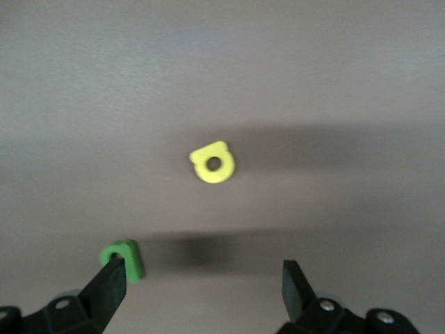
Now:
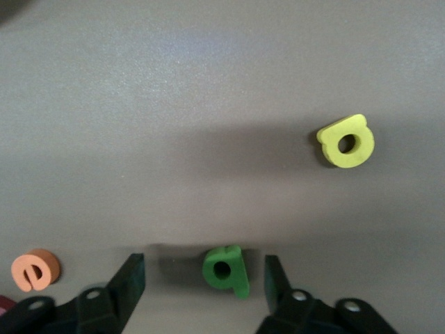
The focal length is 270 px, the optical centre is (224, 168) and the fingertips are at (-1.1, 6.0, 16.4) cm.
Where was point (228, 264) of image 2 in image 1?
[121, 254]
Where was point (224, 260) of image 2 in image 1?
[117, 251]
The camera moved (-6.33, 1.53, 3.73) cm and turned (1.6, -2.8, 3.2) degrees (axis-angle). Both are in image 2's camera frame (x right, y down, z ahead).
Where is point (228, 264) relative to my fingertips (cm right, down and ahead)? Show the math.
In image 1: (121, 254)
Lens distortion: small
With the camera's turn undone = (121, 254) rotated by (-1.6, 2.8, -3.2) degrees = (140, 266)
Parallax in x = 140 - 228 = -88 px
Pixels from centre = 140 - 224 = -84 px
Depth = (focal length * move right - pixels from centre * move ahead) / parallax = (270 * (-6.33) - (-84) * 3.73) / (-88) = (-1709.1 - (-313.32)) / (-88) = -1395.78 / (-88) = 15.9 cm
Right of the camera = (x - centre x) * depth / focal length = (228 - 224) * 15.9 / 270 = 0.2 cm
Down from the camera = (y - centre y) * depth / focal length = (264 - 168) * 15.9 / 270 = 5.7 cm
Offset = (right, down, depth) - fingertips = (0.2, 5.7, 15.9) - (-1.1, 6.0, 16.4) = (1.3, -0.3, -0.5) cm
Between the fingers? yes
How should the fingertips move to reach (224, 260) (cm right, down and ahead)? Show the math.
In image 1: (117, 251)
Lens distortion: small
With the camera's turn undone = (117, 251) rotated by (-1.6, 2.8, -3.2) degrees = (136, 263)
Parallax in x = 136 - 224 = -88 px
Pixels from centre = 136 - 224 = -88 px
Depth = (focal length * move right - pixels from centre * move ahead) / parallax = (270 * (-6.33) - (-88) * 3.73) / (-88) = (-1709.1 - (-328.24)) / (-88) = -1380.86 / (-88) = 15.7 cm
Right of the camera = (x - centre x) * depth / focal length = (224 - 224) * 15.7 / 270 = 0.0 cm
Down from the camera = (y - centre y) * depth / focal length = (260 - 168) * 15.7 / 270 = 5.3 cm
Offset = (right, down, depth) - fingertips = (0.0, 5.3, 15.7) - (-1.1, 6.0, 16.4) = (1.1, -0.7, -0.7) cm
Between the fingers? yes
